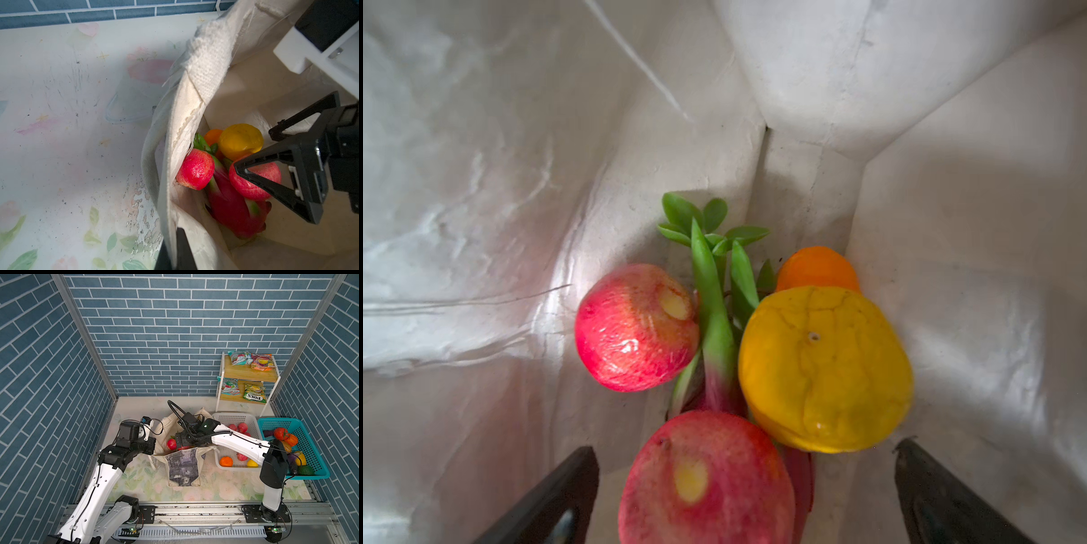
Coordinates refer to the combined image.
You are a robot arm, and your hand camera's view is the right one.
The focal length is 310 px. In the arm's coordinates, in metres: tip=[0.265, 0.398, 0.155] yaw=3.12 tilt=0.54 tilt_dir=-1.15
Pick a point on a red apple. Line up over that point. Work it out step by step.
Red apple: pixel (705, 481)
Where the gripper would land: (744, 443)
Error right in the picture ≈ -0.011 m
Error up in the picture ≈ -0.008 m
Picture right, in the arm's axes = (cos(yaw), sin(yaw)) = (cos(3.12), sin(3.12)) = (-1.000, 0.022)
Picture up, in the arm's axes = (-sin(yaw), cos(yaw)) = (-0.022, -1.000)
Move = error right * picture right + error up * picture up = -0.011 * (-1.000, 0.022) + (-0.008) * (-0.022, -1.000) = (0.011, 0.008) m
New position = tip + move = (0.265, 0.398) + (0.011, 0.008) = (0.276, 0.406) m
Length of the move = sqrt(0.011^2 + 0.008^2) = 0.014 m
Already lined up (within 0.02 m)? 0.014 < 0.02, so yes
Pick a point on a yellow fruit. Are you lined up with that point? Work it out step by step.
Yellow fruit: pixel (823, 368)
Where the gripper would land: (744, 443)
Error right in the picture ≈ 0.025 m
Error up in the picture ≈ 0.027 m
Picture right, in the arm's axes = (cos(yaw), sin(yaw)) = (cos(3.12), sin(3.12)) = (-1.000, 0.022)
Picture up, in the arm's axes = (-sin(yaw), cos(yaw)) = (-0.022, -1.000)
Move = error right * picture right + error up * picture up = 0.025 * (-1.000, 0.022) + 0.027 * (-0.022, -1.000) = (-0.026, -0.026) m
New position = tip + move = (0.265, 0.398) + (-0.026, -0.026) = (0.239, 0.372) m
Length of the move = sqrt((-0.026)^2 + (-0.026)^2) = 0.037 m
Lined up (within 0.02 m)? 0.037 >= 0.02, so no
